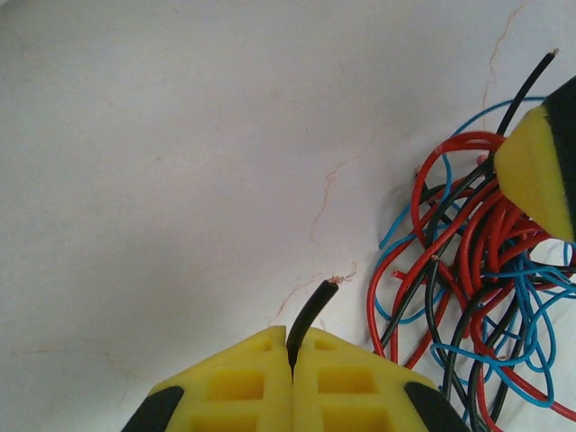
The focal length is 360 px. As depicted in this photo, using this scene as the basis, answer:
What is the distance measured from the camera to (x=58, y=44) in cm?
12.0

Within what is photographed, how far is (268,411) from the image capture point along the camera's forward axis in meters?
0.056

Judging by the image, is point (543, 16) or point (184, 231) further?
point (543, 16)

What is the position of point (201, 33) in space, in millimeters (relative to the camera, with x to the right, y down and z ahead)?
(-35, -73, 141)

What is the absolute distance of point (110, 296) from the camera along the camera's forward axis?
0.383 ft

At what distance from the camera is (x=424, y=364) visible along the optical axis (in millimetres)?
164

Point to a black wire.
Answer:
[311,310]

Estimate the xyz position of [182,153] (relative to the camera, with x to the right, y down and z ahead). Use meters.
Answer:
(-0.040, -0.023, 0.132)

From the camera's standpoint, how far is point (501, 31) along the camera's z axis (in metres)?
0.221

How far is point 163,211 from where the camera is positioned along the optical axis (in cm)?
12.7

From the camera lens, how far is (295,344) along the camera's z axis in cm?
8.0

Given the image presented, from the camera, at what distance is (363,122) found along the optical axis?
0.550ft

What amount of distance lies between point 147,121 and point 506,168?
12.2cm

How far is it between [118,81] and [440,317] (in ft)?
0.555

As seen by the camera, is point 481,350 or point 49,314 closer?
point 49,314

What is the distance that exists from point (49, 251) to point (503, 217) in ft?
0.554

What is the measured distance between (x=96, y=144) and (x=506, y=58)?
9.32 inches

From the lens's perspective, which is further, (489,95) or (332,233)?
(489,95)
